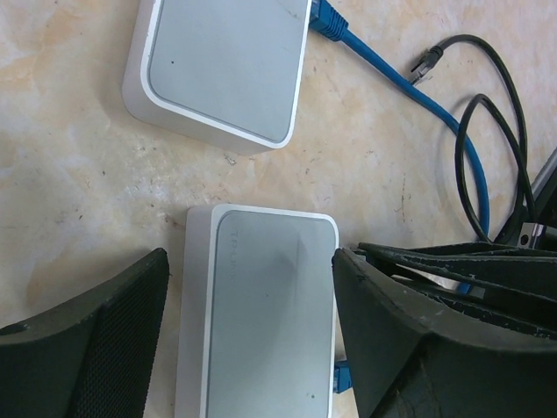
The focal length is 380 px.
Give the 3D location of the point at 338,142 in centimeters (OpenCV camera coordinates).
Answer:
(3.3, -3.7, 21.6)

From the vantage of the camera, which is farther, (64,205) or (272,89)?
(272,89)

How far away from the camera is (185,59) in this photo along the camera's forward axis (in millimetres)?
136

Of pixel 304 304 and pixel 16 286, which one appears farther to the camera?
pixel 304 304

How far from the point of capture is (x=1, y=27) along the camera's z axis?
0.118 metres

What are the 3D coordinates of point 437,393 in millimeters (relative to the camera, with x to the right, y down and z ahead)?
(29, 33, 70)

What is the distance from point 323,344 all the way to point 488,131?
0.842ft

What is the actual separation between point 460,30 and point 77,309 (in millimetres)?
335

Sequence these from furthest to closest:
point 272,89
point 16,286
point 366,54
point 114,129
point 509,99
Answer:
point 509,99 → point 366,54 → point 272,89 → point 114,129 → point 16,286

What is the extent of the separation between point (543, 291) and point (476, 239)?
0.161 m

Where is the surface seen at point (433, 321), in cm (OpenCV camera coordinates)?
(3.2, 2.4, 8.1)

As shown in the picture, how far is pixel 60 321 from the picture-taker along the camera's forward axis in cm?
7.5

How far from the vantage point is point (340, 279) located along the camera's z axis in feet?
0.453

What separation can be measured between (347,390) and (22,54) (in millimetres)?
221

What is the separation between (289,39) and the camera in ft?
0.547

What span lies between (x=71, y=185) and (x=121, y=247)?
29mm

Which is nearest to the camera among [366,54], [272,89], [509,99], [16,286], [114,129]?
[16,286]

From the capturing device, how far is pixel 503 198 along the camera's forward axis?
0.346 meters

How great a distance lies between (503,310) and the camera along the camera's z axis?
17.1 centimetres

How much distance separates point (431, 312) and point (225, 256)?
78 millimetres

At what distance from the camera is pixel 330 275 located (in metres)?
0.176

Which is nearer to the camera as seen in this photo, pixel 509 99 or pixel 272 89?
pixel 272 89

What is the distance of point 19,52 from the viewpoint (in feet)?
0.396
